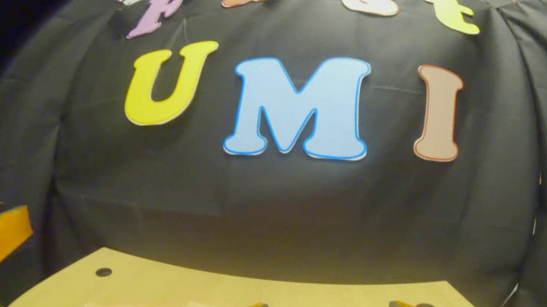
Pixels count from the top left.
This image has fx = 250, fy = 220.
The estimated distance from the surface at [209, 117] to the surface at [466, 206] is 29.1 in.
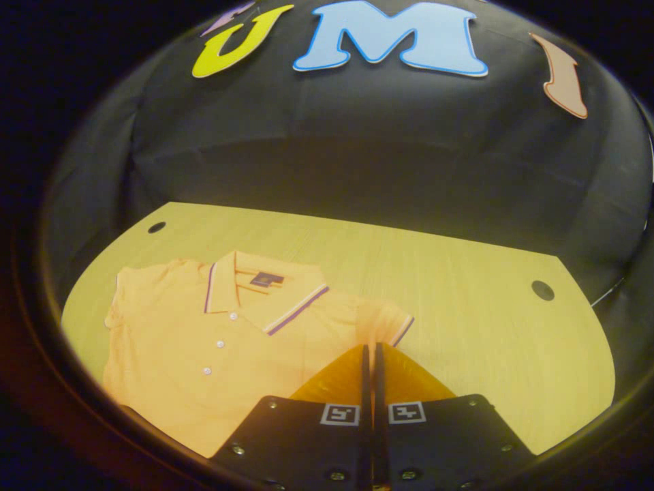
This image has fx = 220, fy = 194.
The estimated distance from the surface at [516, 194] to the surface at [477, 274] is 8.3 in.
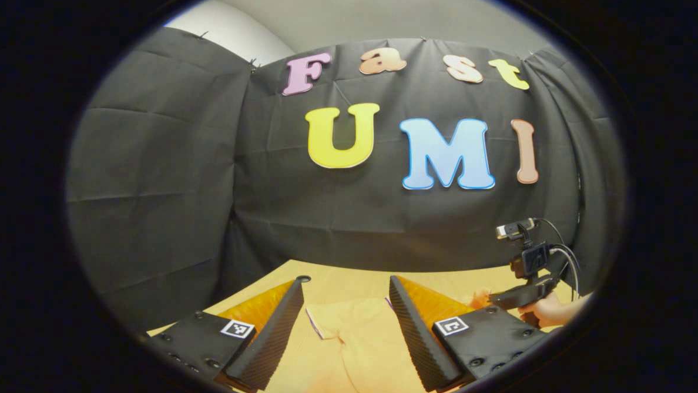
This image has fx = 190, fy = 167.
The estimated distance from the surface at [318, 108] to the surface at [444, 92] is 24.5 in.
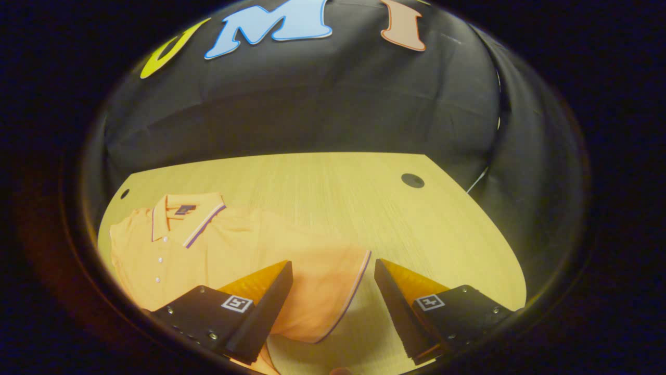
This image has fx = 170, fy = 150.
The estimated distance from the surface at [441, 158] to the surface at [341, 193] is 15.8 in.
